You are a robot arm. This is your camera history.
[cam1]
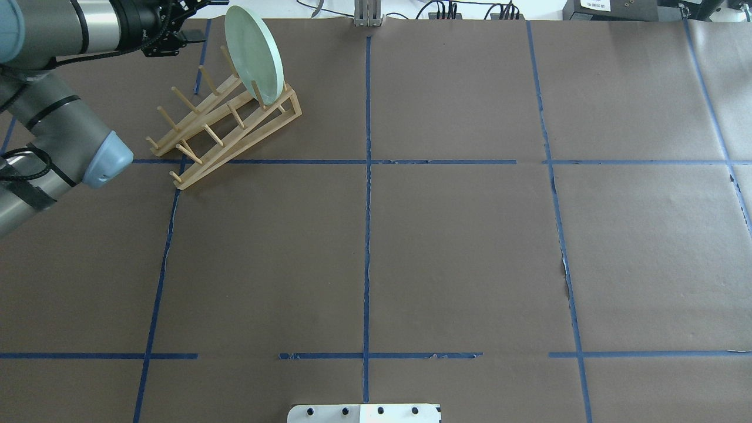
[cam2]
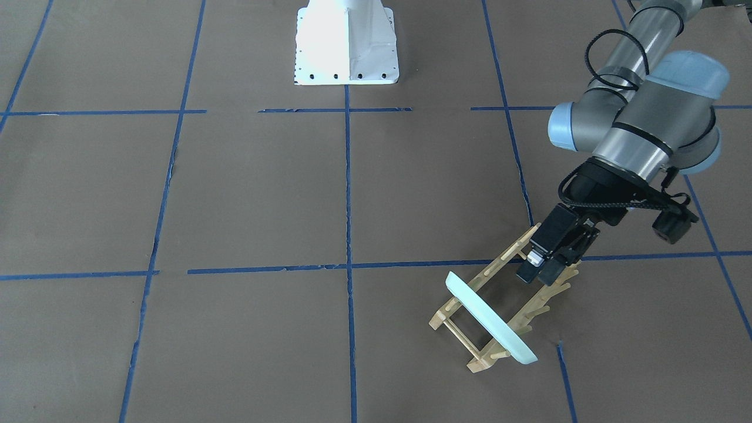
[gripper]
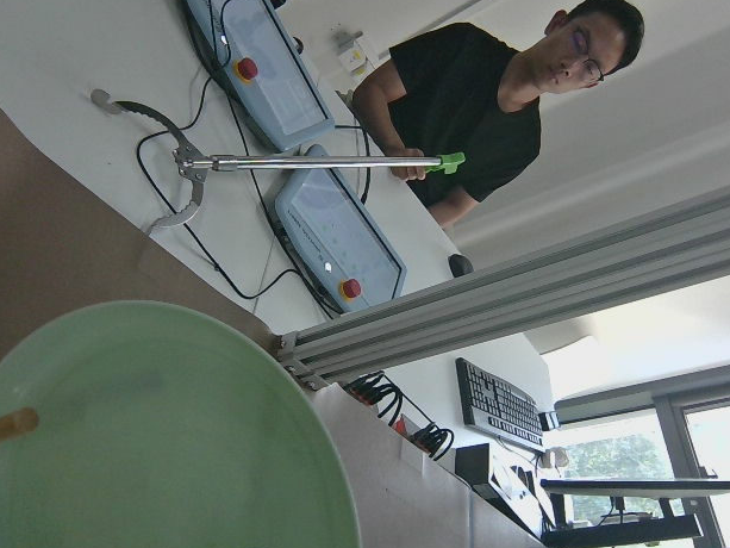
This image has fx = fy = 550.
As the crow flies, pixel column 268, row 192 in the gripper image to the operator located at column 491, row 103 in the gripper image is 84.3 centimeters.
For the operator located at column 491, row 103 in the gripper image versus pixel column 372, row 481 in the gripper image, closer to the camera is pixel column 372, row 481 in the gripper image.
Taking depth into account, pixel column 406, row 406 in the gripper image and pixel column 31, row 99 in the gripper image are 70.4 centimeters apart.
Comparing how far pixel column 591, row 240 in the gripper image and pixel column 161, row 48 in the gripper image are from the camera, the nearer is pixel column 591, row 240 in the gripper image.
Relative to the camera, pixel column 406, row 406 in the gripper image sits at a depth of 95.9 centimeters.
